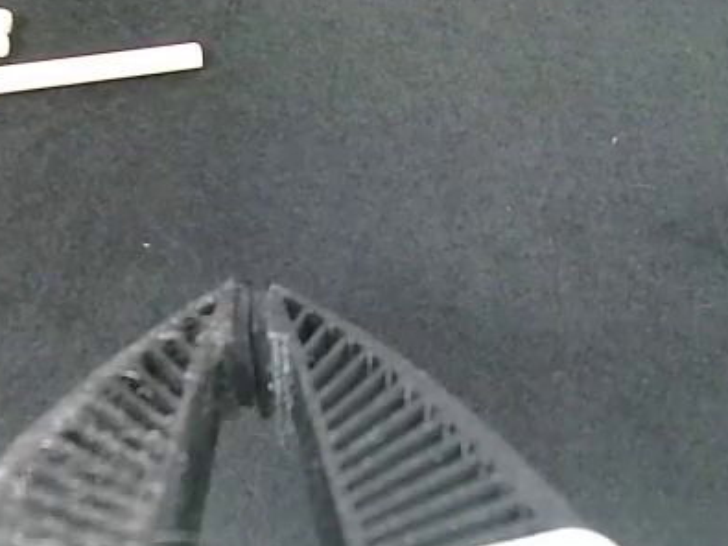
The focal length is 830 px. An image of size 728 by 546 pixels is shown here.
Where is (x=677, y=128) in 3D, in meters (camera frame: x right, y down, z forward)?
(0.077, -0.036, 0.210)

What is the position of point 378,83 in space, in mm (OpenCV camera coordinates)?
(4, -45, 195)

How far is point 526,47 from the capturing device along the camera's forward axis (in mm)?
207

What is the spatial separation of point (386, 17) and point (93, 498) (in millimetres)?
142

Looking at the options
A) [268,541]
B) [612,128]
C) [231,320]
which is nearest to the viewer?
[231,320]

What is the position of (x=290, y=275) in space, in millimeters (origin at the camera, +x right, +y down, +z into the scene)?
(-16, 1, 178)

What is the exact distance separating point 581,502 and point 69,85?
140 millimetres

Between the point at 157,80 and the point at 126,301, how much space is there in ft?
0.167

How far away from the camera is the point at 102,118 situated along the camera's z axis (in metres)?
0.177

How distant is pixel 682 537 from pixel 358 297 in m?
0.083

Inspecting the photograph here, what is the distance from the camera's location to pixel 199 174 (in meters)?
0.179

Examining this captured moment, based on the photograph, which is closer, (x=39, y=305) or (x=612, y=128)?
(x=39, y=305)

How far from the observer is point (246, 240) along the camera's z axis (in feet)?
0.582

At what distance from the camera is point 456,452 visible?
10.2 centimetres

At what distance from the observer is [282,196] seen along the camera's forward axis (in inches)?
7.16

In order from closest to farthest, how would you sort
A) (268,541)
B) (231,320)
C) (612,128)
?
(231,320)
(268,541)
(612,128)

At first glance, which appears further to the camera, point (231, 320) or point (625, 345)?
point (625, 345)

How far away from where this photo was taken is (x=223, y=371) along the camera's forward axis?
0.408ft

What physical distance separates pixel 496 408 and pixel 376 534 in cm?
9.3

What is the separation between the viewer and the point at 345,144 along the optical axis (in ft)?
0.619

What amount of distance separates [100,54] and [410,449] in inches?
4.85

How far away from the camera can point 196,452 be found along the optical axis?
108 millimetres

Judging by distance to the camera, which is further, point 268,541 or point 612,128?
point 612,128
